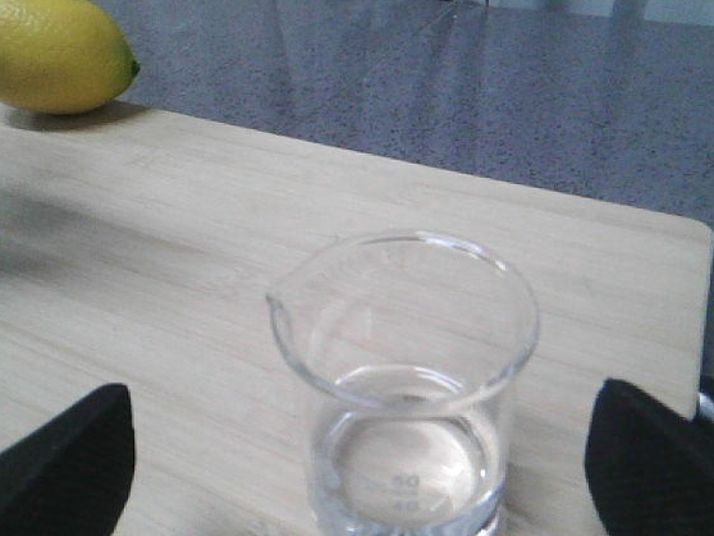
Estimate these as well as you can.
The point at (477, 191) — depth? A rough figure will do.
26 centimeters

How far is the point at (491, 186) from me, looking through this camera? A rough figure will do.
27 centimeters

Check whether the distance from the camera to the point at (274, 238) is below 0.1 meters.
No

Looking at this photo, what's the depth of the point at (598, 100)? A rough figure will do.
38 centimeters

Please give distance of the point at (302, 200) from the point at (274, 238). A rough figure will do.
3 centimeters

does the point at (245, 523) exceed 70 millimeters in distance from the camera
Yes

